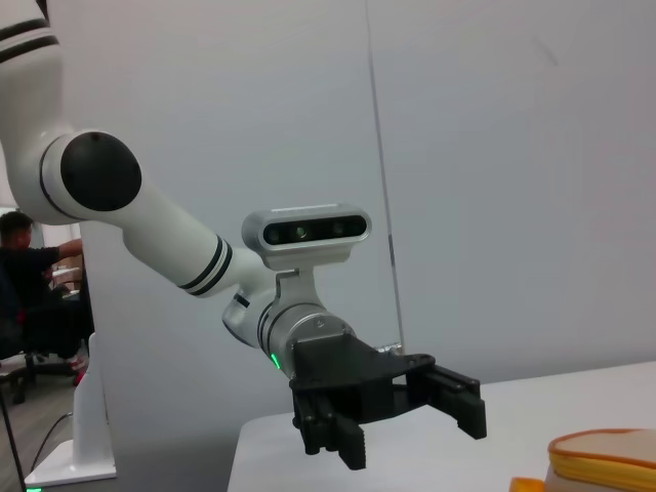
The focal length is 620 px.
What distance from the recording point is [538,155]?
0.850 m

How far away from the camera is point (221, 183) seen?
2.754 ft

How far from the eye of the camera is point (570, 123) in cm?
84.4

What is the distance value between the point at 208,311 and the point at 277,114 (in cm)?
28.1

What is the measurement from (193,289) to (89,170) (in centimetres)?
14.9

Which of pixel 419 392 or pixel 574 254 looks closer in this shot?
pixel 419 392

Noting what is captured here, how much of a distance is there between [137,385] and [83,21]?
1.590 feet

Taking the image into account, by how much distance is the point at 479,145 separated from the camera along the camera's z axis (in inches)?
33.31

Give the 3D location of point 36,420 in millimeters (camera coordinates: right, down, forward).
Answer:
(-1411, 820, 2964)

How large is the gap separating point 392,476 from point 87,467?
1.641 m

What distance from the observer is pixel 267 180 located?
841mm

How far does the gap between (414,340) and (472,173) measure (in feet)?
0.813

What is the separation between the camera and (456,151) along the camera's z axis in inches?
33.34

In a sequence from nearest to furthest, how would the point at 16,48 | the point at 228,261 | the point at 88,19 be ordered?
the point at 16,48, the point at 228,261, the point at 88,19

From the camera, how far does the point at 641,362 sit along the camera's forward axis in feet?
2.936

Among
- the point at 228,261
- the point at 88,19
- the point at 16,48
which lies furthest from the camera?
the point at 88,19

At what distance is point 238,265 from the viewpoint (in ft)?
1.784

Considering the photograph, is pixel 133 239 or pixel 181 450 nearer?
pixel 133 239

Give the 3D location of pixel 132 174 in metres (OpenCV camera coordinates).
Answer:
(-0.142, -0.051, 0.437)

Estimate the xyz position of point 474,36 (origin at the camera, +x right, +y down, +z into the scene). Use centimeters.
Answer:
(18.4, -27.9, 82.6)

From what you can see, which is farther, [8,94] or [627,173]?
[627,173]

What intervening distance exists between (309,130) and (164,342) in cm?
34.8

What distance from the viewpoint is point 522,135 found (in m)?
0.845
